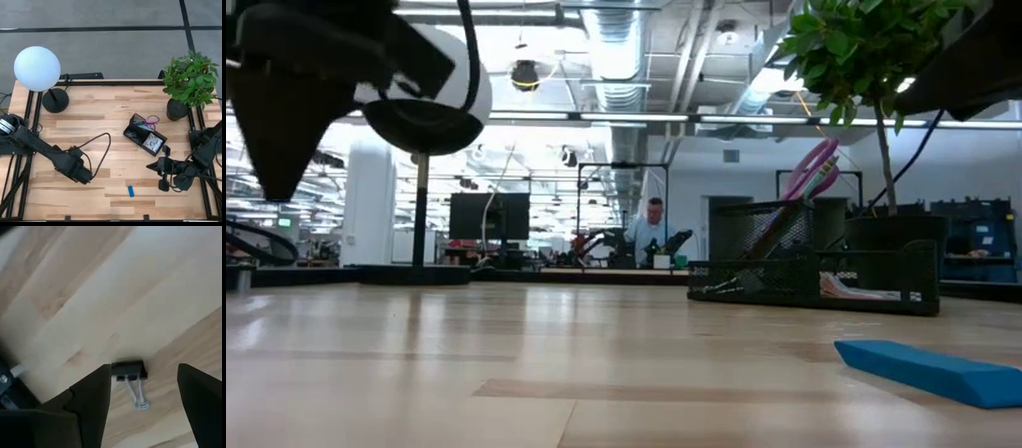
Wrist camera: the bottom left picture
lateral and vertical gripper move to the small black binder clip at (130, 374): left: 8 mm; down: 39 mm
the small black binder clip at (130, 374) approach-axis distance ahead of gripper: 68 mm
